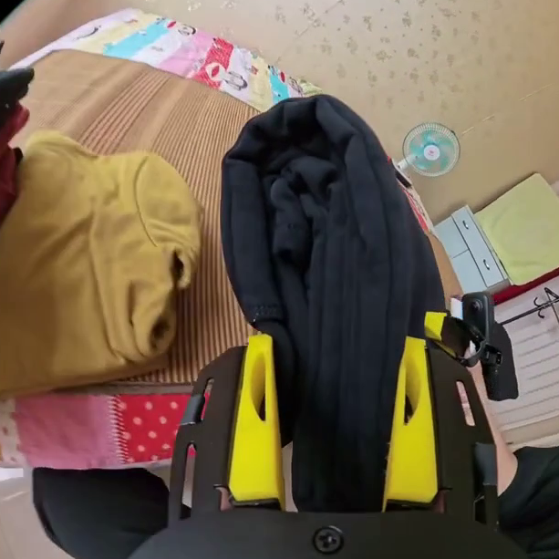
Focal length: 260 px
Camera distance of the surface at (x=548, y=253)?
The surface at (x=548, y=253) sits about 216.9 cm away.
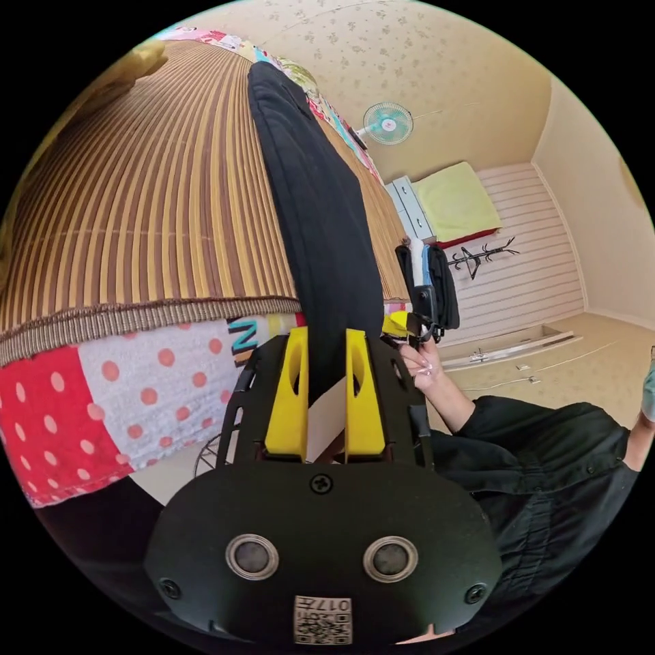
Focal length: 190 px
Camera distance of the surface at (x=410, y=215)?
The surface at (x=410, y=215) sits about 274.1 cm away.
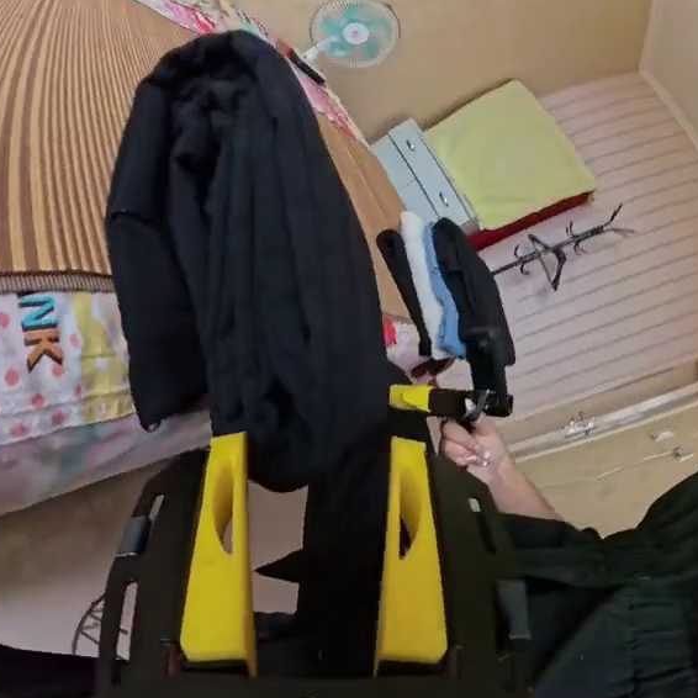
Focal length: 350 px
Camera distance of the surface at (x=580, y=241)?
The surface at (x=580, y=241) sits about 316.5 cm away.
